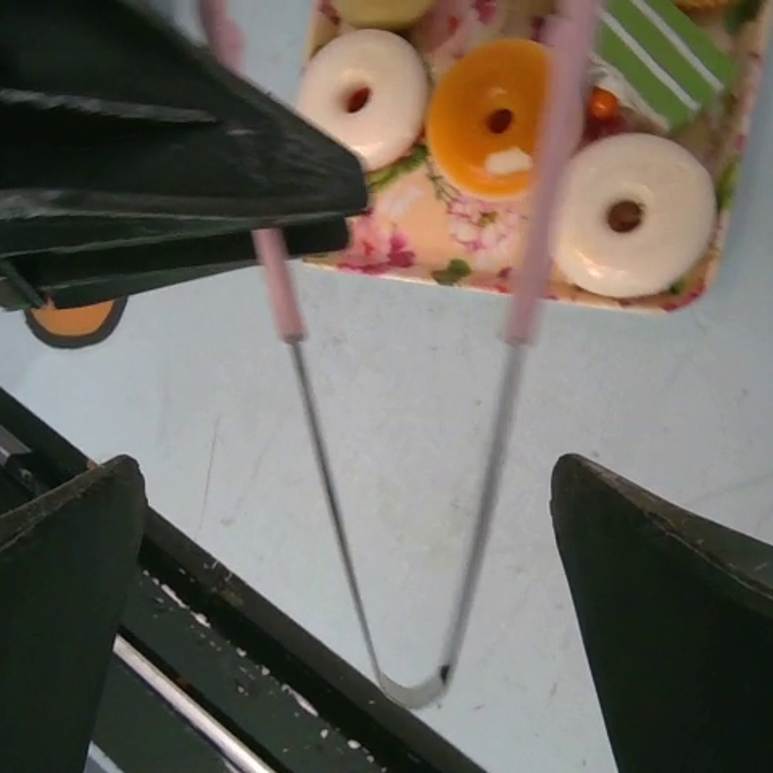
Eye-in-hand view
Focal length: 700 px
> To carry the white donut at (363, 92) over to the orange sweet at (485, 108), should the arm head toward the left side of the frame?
No
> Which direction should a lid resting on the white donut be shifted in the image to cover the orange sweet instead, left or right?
Right
